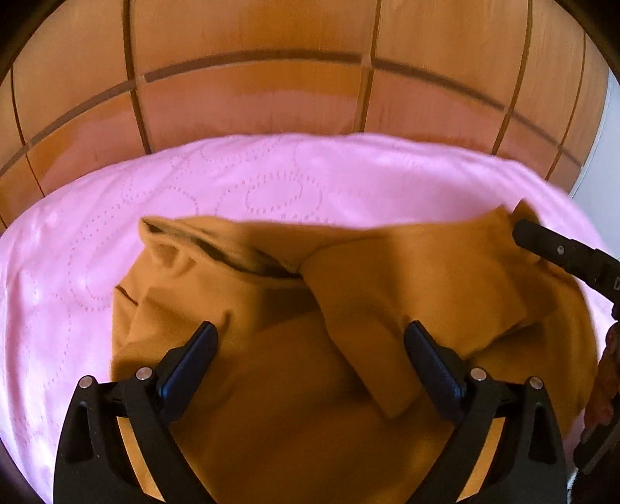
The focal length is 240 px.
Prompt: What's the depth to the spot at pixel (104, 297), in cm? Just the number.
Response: 14.1

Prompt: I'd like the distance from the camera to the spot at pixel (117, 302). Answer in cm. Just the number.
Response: 12.5

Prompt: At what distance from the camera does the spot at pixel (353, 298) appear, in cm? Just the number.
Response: 11.1

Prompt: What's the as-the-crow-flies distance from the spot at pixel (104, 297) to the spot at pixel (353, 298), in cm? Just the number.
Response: 19.2

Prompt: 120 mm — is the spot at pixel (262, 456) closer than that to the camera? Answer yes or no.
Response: yes

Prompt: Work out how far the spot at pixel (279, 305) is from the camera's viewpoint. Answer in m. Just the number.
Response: 0.119

